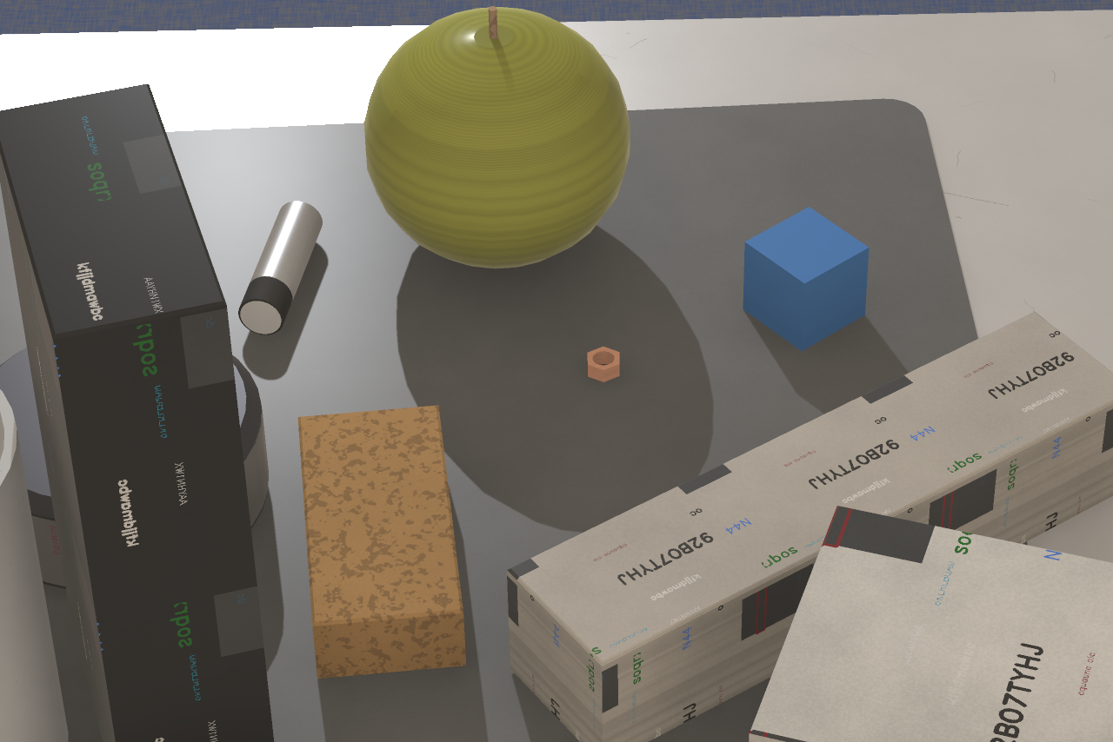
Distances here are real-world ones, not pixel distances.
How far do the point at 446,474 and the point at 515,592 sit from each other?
64 mm

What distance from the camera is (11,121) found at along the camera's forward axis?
0.776 metres

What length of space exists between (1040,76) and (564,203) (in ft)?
0.668

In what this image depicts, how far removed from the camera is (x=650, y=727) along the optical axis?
2.797ft

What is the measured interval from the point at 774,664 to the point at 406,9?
1.442m

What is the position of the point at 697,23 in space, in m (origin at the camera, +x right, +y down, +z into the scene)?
(0.049, -0.120, 1.113)

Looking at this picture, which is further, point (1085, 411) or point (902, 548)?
point (1085, 411)

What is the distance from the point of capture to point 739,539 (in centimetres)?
85.8

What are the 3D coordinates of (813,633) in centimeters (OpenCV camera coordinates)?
(6.4, 6.5, 79.8)

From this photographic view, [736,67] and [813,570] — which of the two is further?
[736,67]

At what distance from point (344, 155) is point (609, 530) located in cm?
24.1

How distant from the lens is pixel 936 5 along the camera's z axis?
7.401ft

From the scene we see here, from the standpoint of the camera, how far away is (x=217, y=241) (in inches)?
40.29

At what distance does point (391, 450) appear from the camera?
2.998 feet

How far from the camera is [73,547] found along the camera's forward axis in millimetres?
806

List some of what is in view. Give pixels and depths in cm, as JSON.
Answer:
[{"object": "box", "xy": [380, 543], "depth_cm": 88.5}, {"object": "nut", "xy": [603, 358], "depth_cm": 97.3}]

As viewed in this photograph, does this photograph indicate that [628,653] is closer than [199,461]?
No

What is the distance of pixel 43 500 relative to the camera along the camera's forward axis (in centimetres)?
88.2
